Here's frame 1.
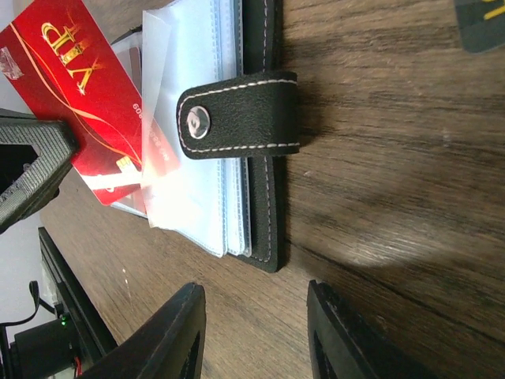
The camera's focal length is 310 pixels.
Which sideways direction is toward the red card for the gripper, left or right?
left

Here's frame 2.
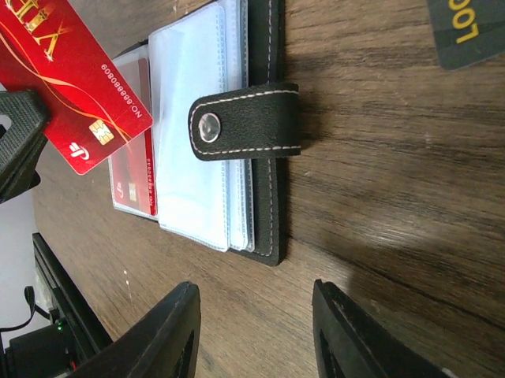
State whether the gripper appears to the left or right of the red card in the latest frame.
right

